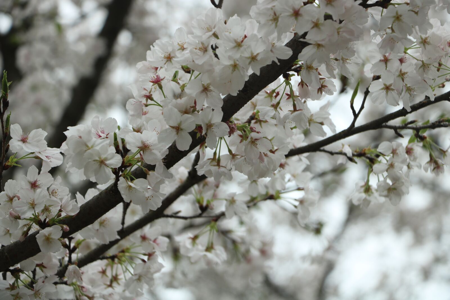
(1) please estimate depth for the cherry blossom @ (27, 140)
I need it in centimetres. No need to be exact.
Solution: Approx. 43 cm.
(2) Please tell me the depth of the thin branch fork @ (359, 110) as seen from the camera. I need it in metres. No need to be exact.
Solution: Approx. 0.47 m.
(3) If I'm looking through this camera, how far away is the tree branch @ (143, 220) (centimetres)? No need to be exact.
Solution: Approx. 52 cm.
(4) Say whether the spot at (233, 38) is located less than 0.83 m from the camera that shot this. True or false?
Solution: True.
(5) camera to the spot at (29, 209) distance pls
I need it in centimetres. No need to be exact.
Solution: Approx. 42 cm.
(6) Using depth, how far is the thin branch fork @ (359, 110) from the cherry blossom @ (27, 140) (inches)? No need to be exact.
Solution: Approx. 11 in.
